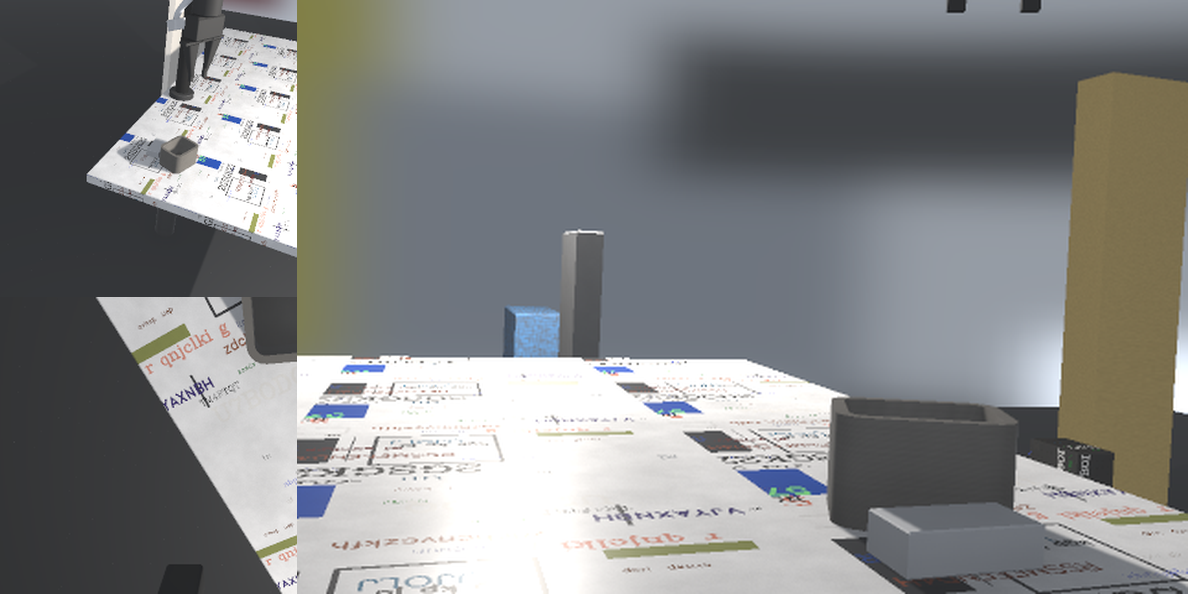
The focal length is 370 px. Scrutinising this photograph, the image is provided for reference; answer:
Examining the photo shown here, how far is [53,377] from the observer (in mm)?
1227

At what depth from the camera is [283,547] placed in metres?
0.418

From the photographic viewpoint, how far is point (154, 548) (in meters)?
1.394

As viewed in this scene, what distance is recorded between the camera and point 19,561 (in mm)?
1574

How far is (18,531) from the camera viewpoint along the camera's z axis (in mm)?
1514
